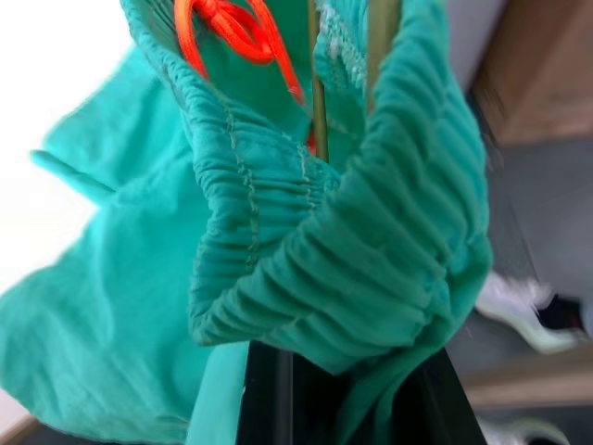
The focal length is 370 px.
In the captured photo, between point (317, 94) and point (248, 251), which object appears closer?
point (248, 251)

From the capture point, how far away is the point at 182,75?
0.268 ft

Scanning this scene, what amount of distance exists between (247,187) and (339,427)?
0.151 ft

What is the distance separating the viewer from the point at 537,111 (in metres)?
0.893

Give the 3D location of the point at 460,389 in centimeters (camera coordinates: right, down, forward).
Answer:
(2.8, 2.8, 6.2)

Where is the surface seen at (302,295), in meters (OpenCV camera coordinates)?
(0.001, 0.011, 0.056)

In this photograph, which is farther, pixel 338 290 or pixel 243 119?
pixel 243 119

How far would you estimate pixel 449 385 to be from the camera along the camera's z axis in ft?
0.201

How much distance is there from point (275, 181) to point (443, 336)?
0.042 m

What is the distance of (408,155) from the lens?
5.3 centimetres

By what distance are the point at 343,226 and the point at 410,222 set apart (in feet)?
0.036

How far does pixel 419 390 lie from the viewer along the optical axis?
60mm

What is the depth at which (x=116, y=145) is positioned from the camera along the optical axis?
0.199 metres

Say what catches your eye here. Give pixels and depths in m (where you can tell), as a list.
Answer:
- orange drawstring (236, 28): 0.127 m
- thin olive-green wire hanger (319, 102)

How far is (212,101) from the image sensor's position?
78 millimetres

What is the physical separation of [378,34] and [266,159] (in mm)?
31

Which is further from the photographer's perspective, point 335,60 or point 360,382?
point 335,60

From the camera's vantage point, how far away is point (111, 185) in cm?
19.5
